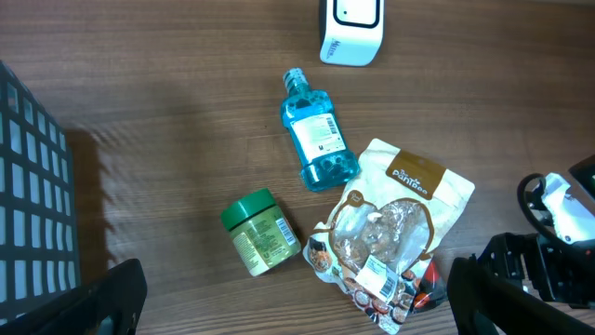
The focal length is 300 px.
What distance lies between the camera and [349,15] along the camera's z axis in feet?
1.422

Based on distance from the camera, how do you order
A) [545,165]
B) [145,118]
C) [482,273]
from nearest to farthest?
[482,273], [145,118], [545,165]

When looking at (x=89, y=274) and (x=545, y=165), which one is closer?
(x=89, y=274)

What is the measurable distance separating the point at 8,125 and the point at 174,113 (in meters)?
0.201

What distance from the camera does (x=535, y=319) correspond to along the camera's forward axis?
0.061 m

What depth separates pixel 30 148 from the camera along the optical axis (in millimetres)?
251

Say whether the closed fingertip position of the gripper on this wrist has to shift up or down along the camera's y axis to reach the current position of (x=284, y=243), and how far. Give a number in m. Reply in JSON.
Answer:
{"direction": "down", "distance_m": 0.048}

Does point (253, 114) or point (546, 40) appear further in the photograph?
point (546, 40)

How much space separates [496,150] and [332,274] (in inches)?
14.06

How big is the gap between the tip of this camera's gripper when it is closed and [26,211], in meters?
0.244

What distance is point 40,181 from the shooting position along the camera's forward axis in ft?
0.853

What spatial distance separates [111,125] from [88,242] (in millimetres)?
149

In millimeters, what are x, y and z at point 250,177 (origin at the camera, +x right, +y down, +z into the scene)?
(-66, 12, 409)

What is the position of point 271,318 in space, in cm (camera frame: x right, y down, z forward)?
(-3.4, 18.3, 36.6)

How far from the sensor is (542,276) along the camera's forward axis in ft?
0.956

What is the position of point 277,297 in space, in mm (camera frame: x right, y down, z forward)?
(-27, 160, 374)

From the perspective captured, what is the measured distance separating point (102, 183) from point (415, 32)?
552mm

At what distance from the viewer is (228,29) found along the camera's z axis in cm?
46.7

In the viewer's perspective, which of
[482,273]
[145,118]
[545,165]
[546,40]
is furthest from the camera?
[546,40]

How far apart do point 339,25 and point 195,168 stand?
286mm

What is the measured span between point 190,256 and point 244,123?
0.625ft

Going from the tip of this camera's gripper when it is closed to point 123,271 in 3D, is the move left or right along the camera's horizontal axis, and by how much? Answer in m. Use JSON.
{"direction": "left", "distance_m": 0.049}

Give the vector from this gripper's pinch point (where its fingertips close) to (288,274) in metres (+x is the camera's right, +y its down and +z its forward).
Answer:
(-0.012, 0.101, 0.289)

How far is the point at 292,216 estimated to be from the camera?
40.5cm

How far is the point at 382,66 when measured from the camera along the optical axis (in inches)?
19.89

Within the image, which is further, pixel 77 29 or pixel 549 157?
pixel 549 157

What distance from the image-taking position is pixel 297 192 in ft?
1.364
